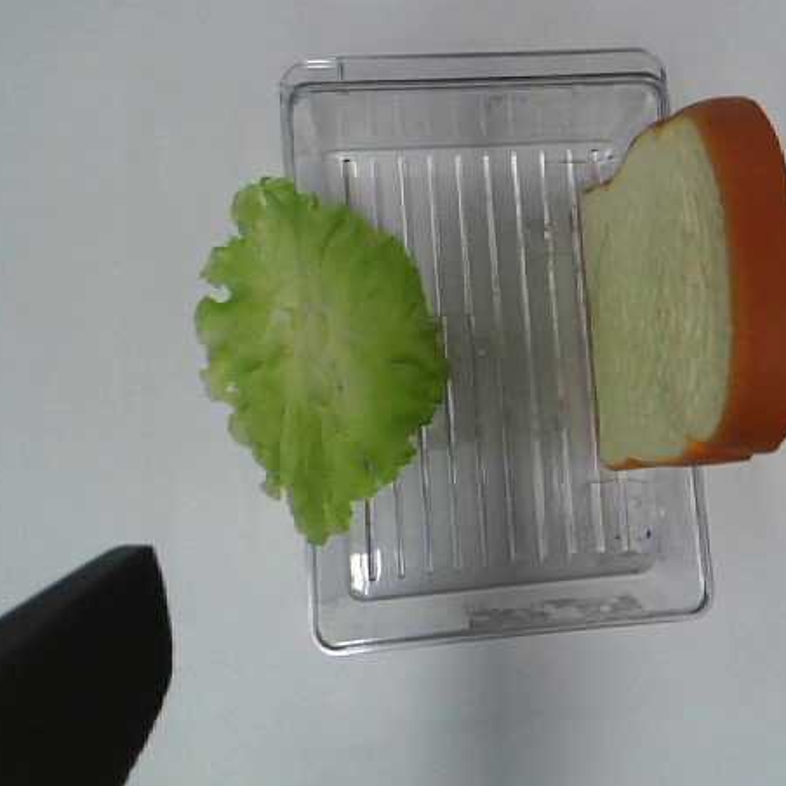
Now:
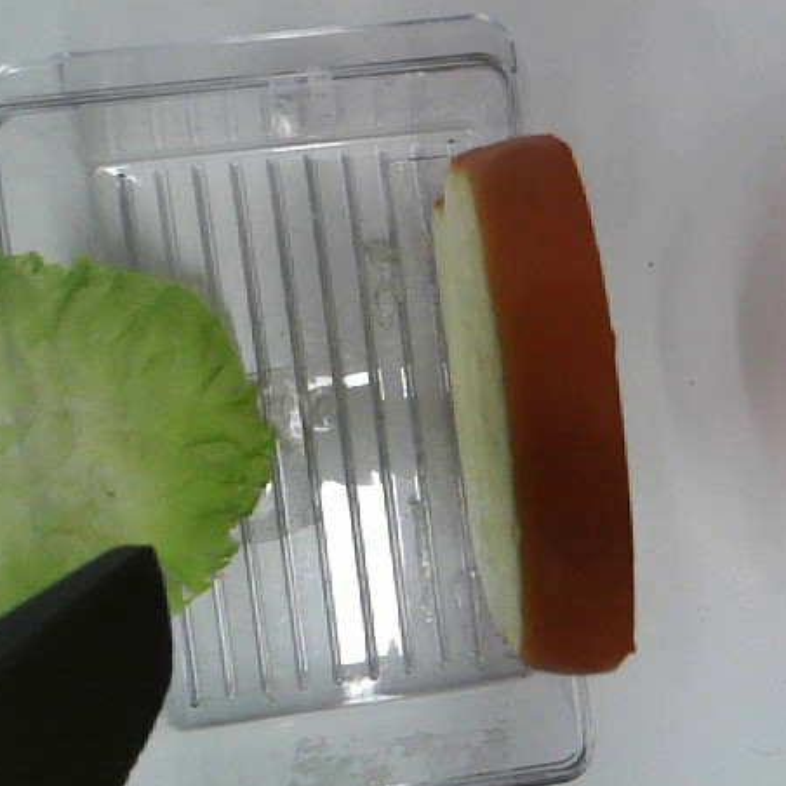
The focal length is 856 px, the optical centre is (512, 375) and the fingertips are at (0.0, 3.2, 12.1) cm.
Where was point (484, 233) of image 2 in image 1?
[707, 146]
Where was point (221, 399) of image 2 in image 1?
[415, 329]
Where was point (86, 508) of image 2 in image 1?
[329, 391]
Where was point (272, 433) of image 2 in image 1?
[446, 363]
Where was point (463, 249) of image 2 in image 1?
[673, 169]
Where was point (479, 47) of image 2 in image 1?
[645, 68]
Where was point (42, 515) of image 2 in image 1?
[309, 384]
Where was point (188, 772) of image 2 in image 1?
[379, 619]
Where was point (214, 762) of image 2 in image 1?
[397, 614]
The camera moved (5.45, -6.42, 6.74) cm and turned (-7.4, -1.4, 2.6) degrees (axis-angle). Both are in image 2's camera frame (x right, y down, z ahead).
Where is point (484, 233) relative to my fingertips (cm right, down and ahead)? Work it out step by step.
Match in image 1: (707, 146)
Lens distortion: small
Corrected for the turn = (707, 146) rotated by (7.4, 1.4, -2.6) degrees = (725, 11)
Shift in x = 725 - 484 = 241 px
Pixels from centre = 725 - 512 = 213 px
Depth = (focal length × move right - pixels from centre × move ahead) / shift = (856 × 5.45 - 213 × 6.74) / 241 = (4665.2 - 1435.62) / 241 = 3229.58 / 241 = 13.4 cm
Right of the camera = (x - centre x) × depth / focal length = (484 - 512) × 13.4 / 856 = -0.4 cm
Down from the camera = (y - centre y) × depth / focal length = (233 - 375) × 13.4 / 856 = -2.2 cm
From the fingertips = (right, down, depth) - fingertips = (-0.4, -2.2, 13.4) - (0.0, 3.2, 12.1) = (-0.4, -5.4, 1.3) cm
Between the fingers? no
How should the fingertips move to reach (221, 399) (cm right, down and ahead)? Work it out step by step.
Match in image 1: (415, 329)
Lens distortion: small
Corrected for the turn = (415, 329) rotated by (7.4, 1.4, -2.6) degrees = (430, 221)
Shift in x = 430 - 221 = 209 px
Pixels from centre = 430 - 512 = -82 px
Depth = (focal length × move right - pixels from centre × move ahead) / shift = (856 × 5.45 - (-82) × 6.74) / 209 = (4665.2 - (-552.68)) / 209 = 5217.88 / 209 = 25.0 cm
Right of the camera = (x - centre x) × depth / focal length = (221 - 512) × 25.0 / 856 = -8.5 cm
Down from the camera = (y - centre y) × depth / focal length = (399 - 375) × 25.0 / 856 = 0.7 cm
From the fingertips = (right, down, depth) - fingertips = (-8.5, 0.7, 25.0) - (0.0, 3.2, 12.1) = (-8.5, -2.5, 12.9) cm
Between the fingers? no
